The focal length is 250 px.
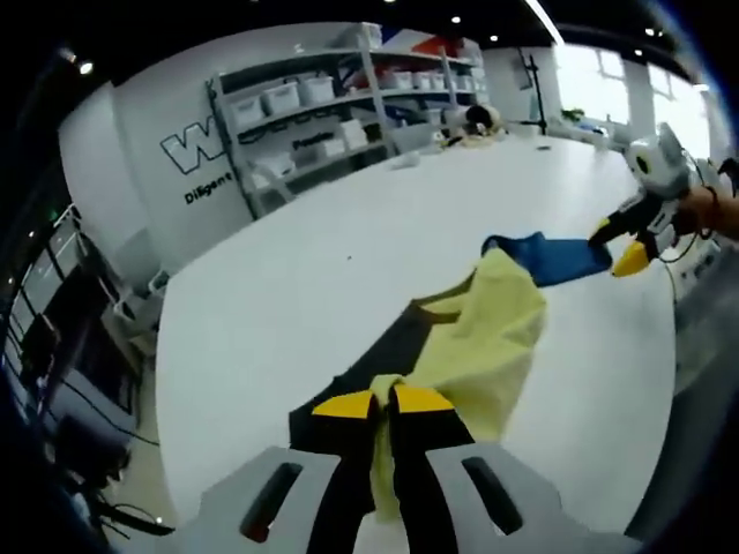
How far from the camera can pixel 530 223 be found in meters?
0.427

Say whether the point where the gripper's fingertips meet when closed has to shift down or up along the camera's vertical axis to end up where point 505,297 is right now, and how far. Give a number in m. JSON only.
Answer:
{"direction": "up", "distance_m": 0.026}

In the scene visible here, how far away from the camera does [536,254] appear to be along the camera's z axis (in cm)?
34.1

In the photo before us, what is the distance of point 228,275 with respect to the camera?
1.838ft

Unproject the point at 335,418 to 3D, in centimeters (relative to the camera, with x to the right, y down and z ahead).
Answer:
(-1.4, 5.1, 7.7)

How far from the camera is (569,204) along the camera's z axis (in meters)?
0.454

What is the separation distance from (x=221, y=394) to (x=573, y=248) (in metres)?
0.618

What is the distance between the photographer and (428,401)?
0.085 metres

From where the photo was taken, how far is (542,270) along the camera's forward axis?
31.1 cm

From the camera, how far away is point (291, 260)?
52.3cm

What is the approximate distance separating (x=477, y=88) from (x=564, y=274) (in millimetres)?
4583

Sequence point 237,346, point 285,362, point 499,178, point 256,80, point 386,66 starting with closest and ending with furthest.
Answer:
point 285,362 < point 237,346 < point 499,178 < point 256,80 < point 386,66

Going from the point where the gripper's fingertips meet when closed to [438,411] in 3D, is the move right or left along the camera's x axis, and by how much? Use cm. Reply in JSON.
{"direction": "right", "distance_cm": 2.5}

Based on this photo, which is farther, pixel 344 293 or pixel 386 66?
pixel 386 66

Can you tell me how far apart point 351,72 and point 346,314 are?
3356 mm

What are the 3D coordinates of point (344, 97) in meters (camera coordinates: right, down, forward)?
(-0.280, -1.675, 1.846)

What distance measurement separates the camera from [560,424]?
0.151 m

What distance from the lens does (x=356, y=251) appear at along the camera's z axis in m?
0.488

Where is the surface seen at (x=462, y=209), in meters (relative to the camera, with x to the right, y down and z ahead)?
(0.204, -0.155, 0.532)

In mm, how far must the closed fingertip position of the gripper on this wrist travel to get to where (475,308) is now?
183

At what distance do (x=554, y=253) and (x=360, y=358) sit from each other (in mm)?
354

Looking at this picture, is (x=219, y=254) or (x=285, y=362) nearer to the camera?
(x=285, y=362)

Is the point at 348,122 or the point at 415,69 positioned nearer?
the point at 348,122

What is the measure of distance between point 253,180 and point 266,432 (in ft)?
6.394

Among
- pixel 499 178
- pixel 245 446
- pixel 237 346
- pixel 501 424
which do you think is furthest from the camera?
pixel 499 178

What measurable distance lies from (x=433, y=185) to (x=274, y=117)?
1646 mm

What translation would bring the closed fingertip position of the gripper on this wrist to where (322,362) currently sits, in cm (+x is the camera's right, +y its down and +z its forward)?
(-6.2, 5.8, 16.6)
